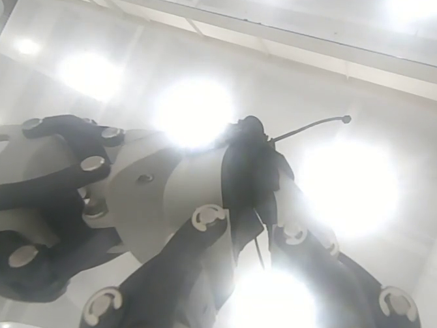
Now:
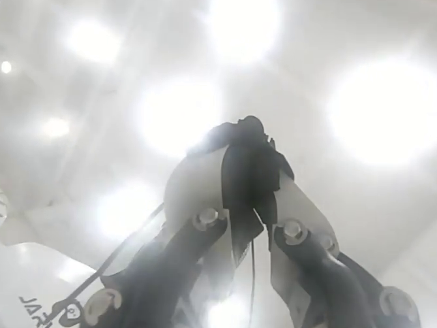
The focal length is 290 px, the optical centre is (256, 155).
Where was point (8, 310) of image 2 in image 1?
out of view
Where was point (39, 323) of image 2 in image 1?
out of view
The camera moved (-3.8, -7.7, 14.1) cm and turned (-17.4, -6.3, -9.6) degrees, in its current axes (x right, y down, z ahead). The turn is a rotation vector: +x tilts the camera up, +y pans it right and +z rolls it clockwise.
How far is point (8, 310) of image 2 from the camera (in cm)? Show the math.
Match in image 1: out of view, so can't triangulate
Depth ≈ 28.1 cm
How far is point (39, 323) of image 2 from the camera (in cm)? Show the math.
Match in image 1: out of view, so can't triangulate
Depth ≈ 28.3 cm
